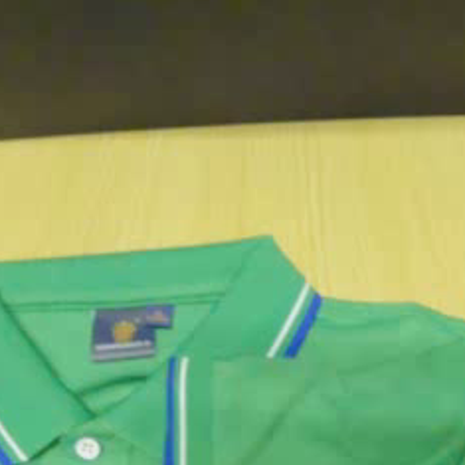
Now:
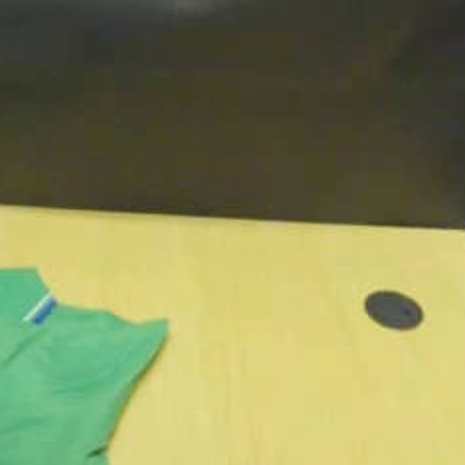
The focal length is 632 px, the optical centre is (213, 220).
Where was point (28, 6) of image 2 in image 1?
out of view
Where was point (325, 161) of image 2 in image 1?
out of view
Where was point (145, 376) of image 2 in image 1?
out of view
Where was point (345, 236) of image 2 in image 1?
out of view
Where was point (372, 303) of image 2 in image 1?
out of view
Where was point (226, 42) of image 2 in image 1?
out of view
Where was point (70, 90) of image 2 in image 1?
out of view
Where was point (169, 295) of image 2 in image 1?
out of view
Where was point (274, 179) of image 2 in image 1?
out of view
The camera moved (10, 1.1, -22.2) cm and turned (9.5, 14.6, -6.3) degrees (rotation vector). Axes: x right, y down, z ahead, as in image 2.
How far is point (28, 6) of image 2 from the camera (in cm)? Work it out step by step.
Same point in image 1: out of view, so can't triangulate
Depth ≈ 45.9 cm
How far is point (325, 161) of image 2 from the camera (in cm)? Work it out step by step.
Same point in image 1: out of view, so can't triangulate
Depth ≈ 58.5 cm
